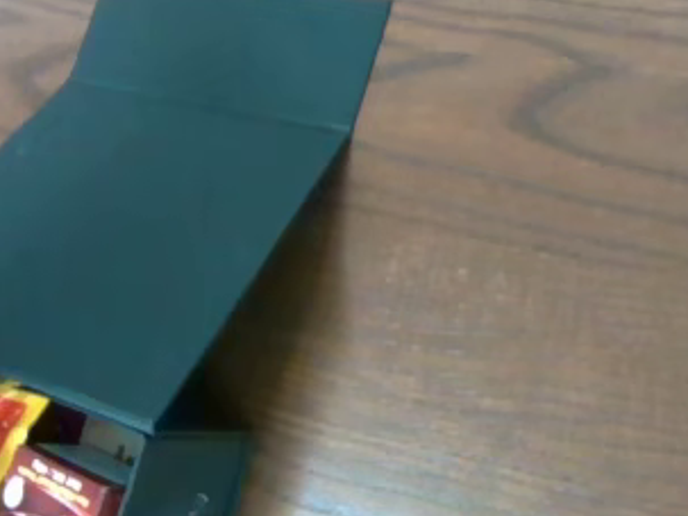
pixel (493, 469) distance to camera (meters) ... 0.329
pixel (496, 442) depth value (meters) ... 0.331
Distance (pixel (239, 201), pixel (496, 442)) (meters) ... 0.173
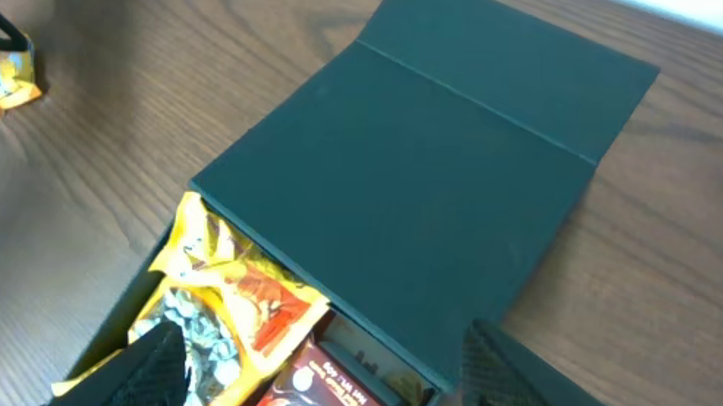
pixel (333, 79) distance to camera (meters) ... 0.359
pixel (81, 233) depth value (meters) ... 0.415
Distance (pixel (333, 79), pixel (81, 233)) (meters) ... 0.272
